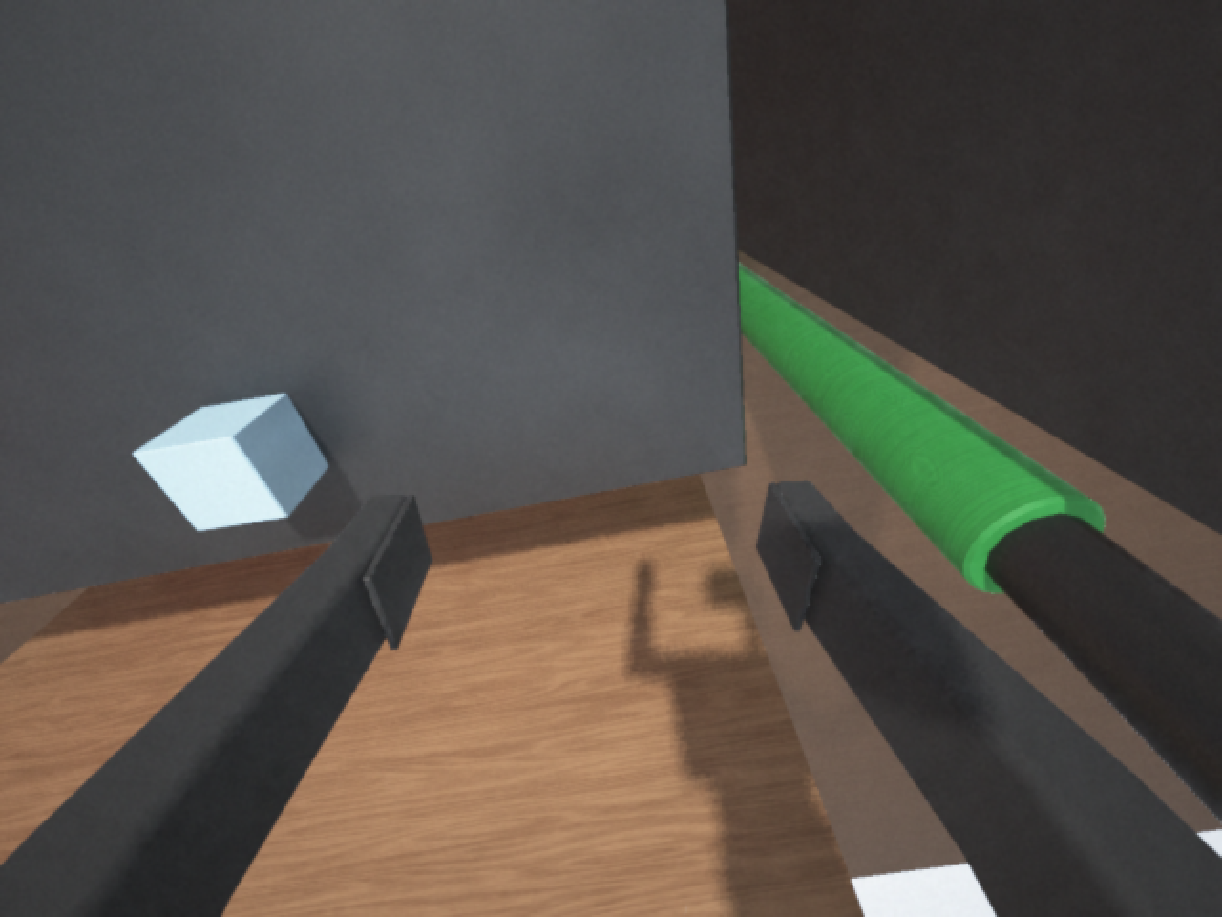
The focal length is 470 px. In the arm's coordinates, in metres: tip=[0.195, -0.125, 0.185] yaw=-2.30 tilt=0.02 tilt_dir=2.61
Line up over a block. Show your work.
Block: pixel (235, 463)
Where the gripper would land: (588, 338)
Offset right in the image: about -0.164 m
Offset up in the image: about -0.040 m
Image right, in the arm's axes = (cos(yaw), sin(yaw)) = (cos(-2.30), sin(-2.30)) = (-0.666, -0.746)
Image up, in the arm's axes = (-sin(yaw), cos(yaw)) = (0.746, -0.666)
Move = offset right * image right + offset up * image up = -0.164 * (-0.666, -0.746) + (-0.040) * (0.746, -0.666) = (0.079, 0.149) m
Goal = tip + move = (0.195, -0.125) + (0.079, 0.149) = (0.274, 0.024) m
Distance to move = sqrt(0.079^2 + 0.149^2) = 0.169 m
Lined up to begin with (within 0.02 m)? 0.169 >= 0.02, so no
